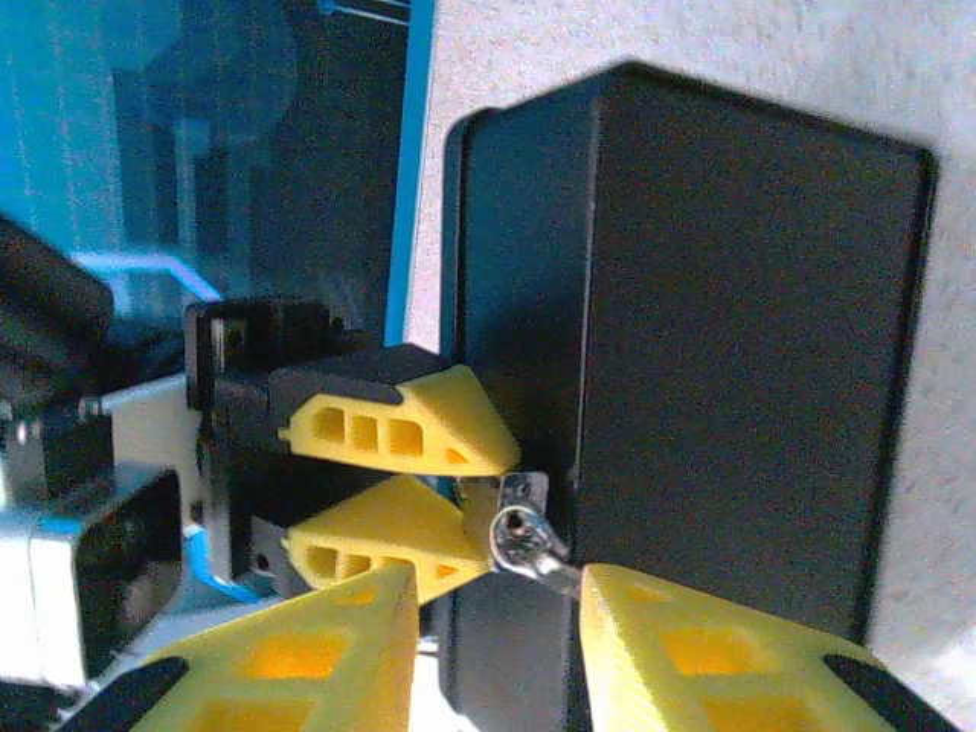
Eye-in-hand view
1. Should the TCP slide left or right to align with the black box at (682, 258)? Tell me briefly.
Going by the photo, right.
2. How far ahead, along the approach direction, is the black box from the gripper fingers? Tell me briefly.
10.1 cm or so.
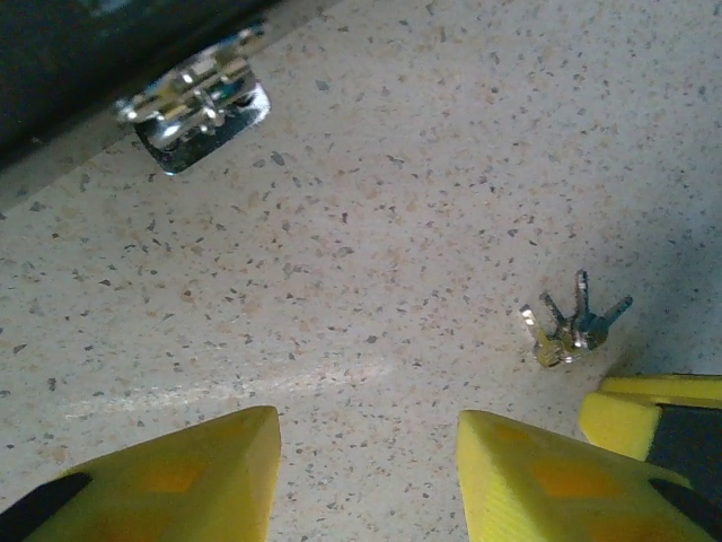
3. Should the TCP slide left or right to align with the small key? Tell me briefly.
Going by the photo, right.
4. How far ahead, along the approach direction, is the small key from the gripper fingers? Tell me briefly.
10.3 cm or so.
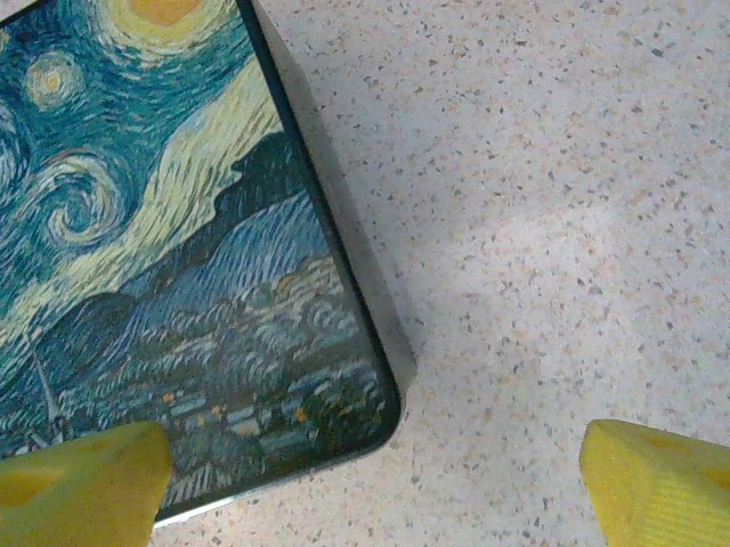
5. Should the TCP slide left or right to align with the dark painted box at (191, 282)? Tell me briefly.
Going by the photo, left.
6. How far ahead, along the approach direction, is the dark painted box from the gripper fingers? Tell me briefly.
5.0 cm or so.
